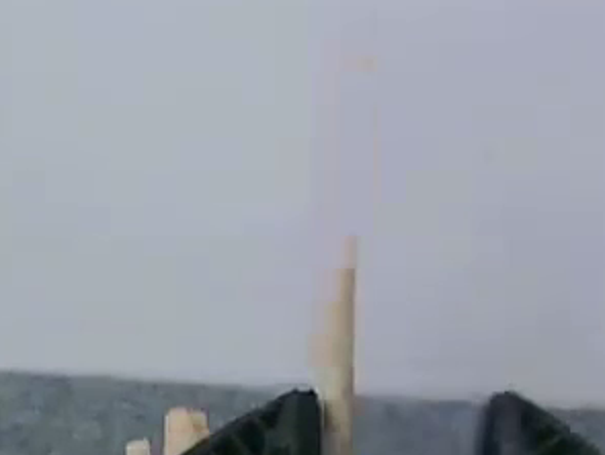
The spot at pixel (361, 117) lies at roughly 398 millimeters from the camera.
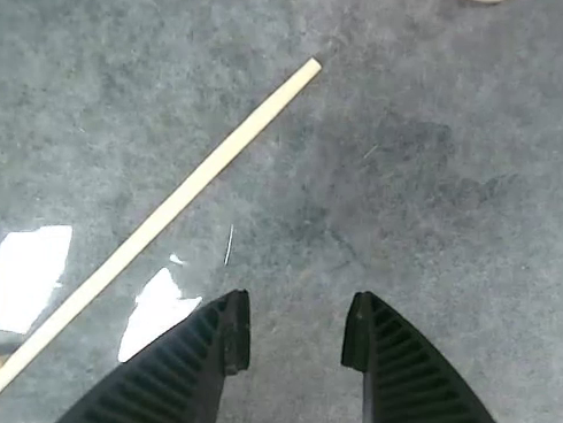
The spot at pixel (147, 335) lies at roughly 176 millimeters from the camera.
